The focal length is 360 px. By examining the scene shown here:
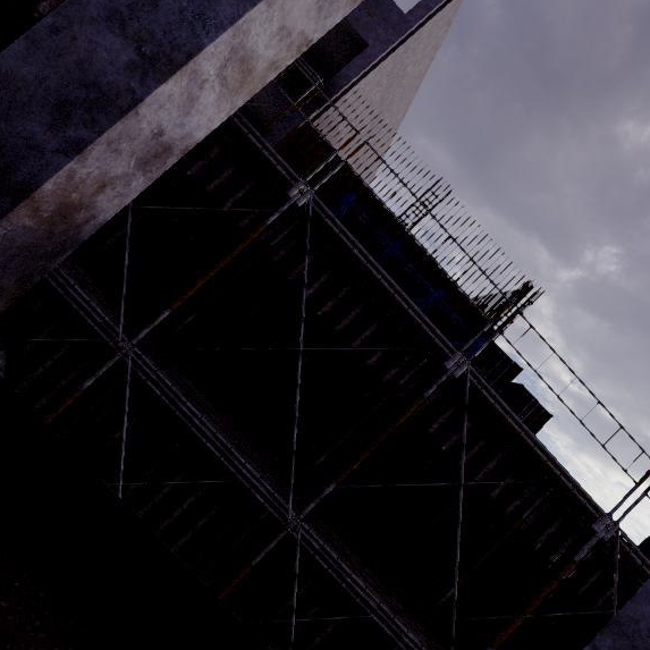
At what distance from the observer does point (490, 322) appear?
6380 millimetres

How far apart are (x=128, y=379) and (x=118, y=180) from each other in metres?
4.52

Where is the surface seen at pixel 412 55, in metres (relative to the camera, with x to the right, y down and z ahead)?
(3.60, -11.02, 14.89)

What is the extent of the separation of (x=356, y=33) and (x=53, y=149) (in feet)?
49.5

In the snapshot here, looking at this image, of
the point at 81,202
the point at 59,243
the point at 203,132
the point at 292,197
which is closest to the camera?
the point at 81,202

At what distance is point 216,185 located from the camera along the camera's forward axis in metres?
7.64

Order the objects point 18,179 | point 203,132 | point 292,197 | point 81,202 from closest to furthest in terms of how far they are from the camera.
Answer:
point 18,179 < point 81,202 < point 203,132 < point 292,197

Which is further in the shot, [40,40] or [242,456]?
[242,456]

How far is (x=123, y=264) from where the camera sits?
746 centimetres

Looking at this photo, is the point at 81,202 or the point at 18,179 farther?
the point at 81,202

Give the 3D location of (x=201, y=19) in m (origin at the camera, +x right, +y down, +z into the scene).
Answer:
(-0.62, -1.54, 1.84)

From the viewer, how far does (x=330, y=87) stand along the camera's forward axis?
12928 mm

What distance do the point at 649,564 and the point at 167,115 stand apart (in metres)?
9.76

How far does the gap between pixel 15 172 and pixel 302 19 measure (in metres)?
1.83

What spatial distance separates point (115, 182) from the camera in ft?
6.99

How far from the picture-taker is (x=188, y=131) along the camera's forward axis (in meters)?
2.26

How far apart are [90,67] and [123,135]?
12.6 inches

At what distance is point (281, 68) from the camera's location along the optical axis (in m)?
2.46

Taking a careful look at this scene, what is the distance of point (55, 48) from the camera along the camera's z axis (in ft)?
5.85

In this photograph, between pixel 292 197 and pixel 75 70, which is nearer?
pixel 75 70

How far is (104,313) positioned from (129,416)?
2.51m

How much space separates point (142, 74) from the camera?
5.95ft

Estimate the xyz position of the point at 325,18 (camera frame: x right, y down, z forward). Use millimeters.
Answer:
(4, -1994, 2370)
